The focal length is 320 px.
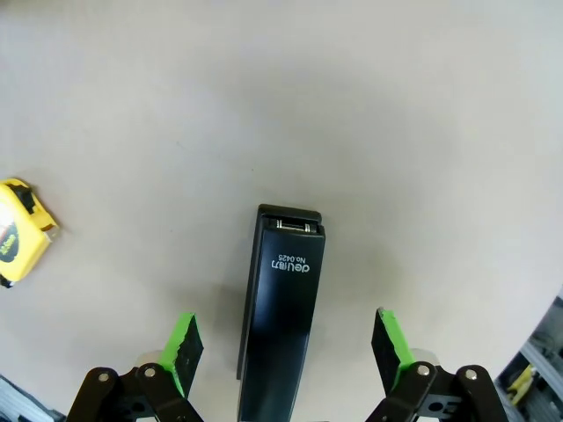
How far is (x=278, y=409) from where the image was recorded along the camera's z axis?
0.151 meters

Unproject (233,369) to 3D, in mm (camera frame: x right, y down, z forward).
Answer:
(-32, 101, 199)

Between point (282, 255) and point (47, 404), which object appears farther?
point (47, 404)

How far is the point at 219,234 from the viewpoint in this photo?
168mm

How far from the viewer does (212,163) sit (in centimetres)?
15.6

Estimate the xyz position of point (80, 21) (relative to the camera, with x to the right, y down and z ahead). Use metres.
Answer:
(-0.111, -0.110, 0.127)

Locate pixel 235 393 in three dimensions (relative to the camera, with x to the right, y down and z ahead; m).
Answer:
(-0.033, 0.125, 0.207)

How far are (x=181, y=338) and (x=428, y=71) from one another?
17.4 cm

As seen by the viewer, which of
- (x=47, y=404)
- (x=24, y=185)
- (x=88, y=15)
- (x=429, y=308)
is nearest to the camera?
(x=88, y=15)

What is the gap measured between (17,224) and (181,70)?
127mm

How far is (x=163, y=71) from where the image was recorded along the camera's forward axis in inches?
5.52

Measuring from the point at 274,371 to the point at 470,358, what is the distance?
0.174 m

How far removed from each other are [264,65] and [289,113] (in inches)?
1.07

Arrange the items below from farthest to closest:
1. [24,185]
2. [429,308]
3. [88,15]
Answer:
[429,308] → [24,185] → [88,15]

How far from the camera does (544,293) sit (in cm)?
19.7

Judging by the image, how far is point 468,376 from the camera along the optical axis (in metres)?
0.082

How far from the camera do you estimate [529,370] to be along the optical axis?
3.942 ft

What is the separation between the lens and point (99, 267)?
0.172 metres

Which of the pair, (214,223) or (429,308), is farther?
(429,308)

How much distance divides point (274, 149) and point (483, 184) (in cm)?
12.6

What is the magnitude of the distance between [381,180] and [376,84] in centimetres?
5.0

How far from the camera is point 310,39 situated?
5.47 inches

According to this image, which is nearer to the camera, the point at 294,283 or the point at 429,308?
the point at 294,283
